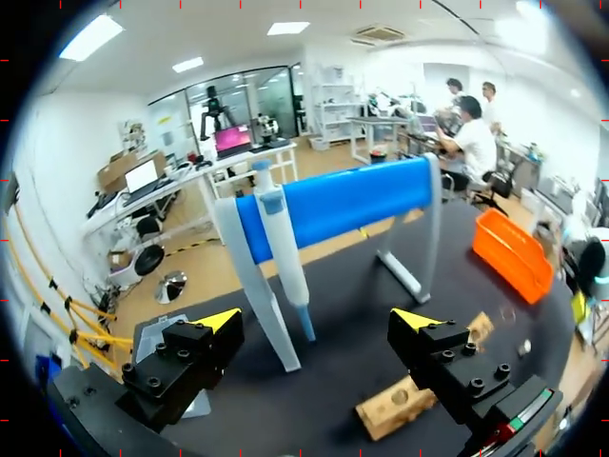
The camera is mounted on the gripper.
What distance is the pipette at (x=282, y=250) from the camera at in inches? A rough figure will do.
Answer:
7
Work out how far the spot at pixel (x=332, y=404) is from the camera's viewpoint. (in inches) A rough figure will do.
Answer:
9
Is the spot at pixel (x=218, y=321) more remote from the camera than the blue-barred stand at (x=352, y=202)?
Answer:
no
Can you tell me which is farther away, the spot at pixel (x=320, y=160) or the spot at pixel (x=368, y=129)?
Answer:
spot at pixel (x=320, y=160)
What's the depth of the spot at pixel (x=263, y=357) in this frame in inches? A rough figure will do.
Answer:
12
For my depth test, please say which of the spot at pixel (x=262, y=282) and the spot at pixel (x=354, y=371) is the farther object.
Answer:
spot at pixel (x=354, y=371)
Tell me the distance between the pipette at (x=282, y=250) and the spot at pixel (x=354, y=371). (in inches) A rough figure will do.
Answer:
10
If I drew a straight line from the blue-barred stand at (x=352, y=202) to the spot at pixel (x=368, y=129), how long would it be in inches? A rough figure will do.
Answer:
119
